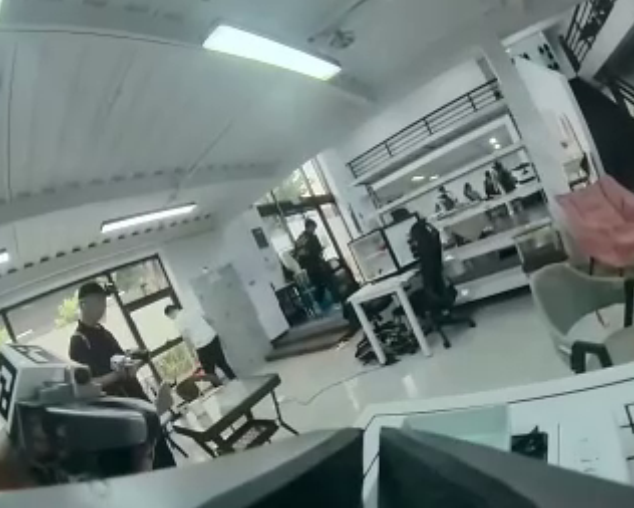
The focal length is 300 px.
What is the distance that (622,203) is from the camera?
173.0cm

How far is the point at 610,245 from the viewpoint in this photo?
5.264 ft

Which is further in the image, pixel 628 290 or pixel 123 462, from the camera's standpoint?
pixel 628 290

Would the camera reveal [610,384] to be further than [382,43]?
No

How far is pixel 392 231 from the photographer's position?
2.697m

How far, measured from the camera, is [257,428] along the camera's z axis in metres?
2.009

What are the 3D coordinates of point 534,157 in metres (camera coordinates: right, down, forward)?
(2.057, -0.987, 2.414)

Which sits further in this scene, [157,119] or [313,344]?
[313,344]

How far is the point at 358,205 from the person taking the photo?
3.719 metres

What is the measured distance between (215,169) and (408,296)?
9.641 ft

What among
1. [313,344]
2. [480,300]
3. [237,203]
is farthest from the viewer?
[237,203]

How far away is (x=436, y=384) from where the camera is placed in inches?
78.87

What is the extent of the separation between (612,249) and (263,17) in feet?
9.914

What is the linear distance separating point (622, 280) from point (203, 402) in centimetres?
254.2

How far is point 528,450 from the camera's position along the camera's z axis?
0.887ft

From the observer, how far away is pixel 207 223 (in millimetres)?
5367

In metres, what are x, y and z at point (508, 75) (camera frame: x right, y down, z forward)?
(1.831, -1.850, 2.441)

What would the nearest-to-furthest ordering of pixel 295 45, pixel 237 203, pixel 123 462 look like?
pixel 123 462
pixel 295 45
pixel 237 203

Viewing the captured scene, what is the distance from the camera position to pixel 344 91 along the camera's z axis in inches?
120.61

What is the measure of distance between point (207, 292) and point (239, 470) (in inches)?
204.27

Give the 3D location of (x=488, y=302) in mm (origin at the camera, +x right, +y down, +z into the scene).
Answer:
(1841, 506, 2895)

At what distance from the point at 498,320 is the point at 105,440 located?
2887mm

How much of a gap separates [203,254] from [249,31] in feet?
13.310
